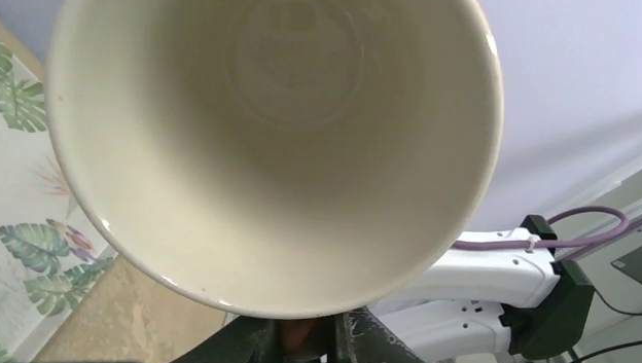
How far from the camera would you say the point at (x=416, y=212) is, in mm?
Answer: It's roughly 106 millimetres from the lens.
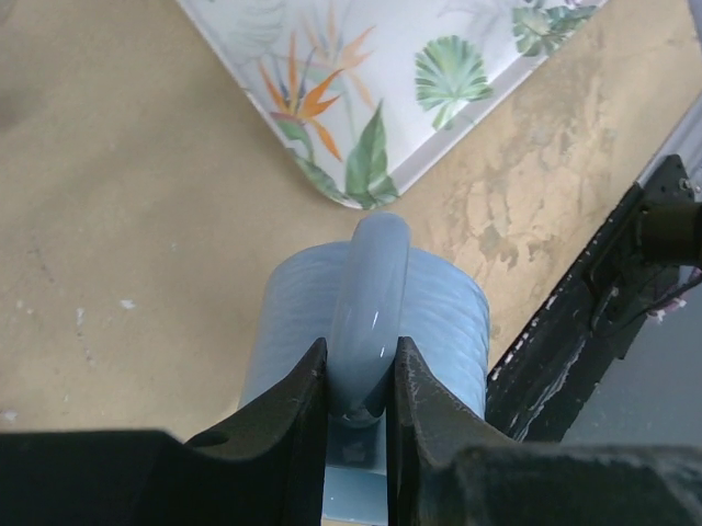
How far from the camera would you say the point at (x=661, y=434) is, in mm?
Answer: It's roughly 502 millimetres from the lens.
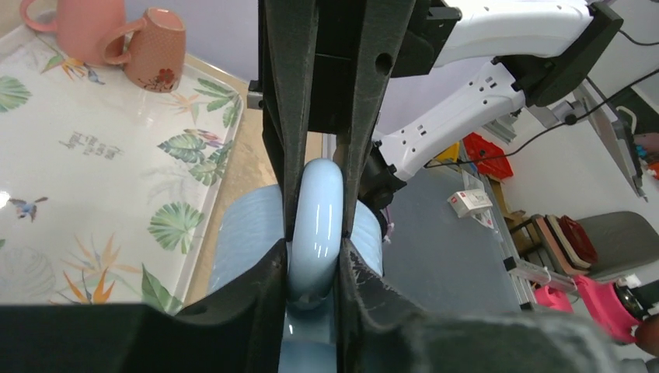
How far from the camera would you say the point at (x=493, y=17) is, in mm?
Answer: It's roughly 289 millimetres from the lens.
